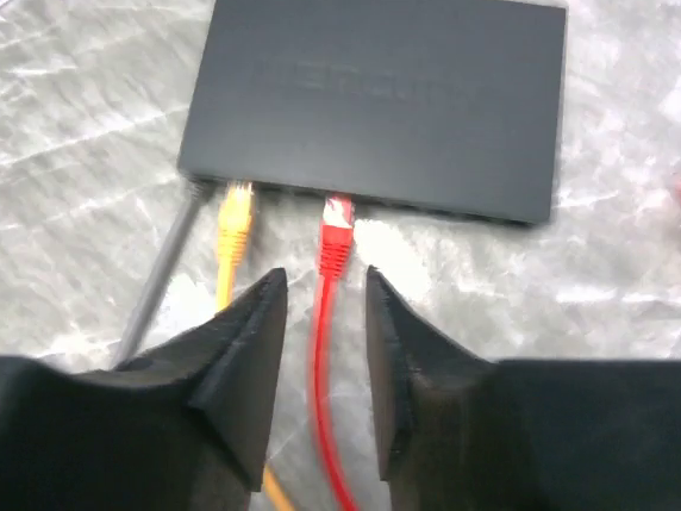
Prompt: If the yellow plug located at [233, 219] rolls and bumps the black switch located at [380, 95], does the black switch located at [380, 95] get pushed right or left as the camera sees it?
Response: right

Prompt: To widen the gap between the yellow plug located at [233, 219] and the black switch located at [380, 95] by moving only the yellow plug located at [233, 219], should it be shoved right or left in the image?
Response: left

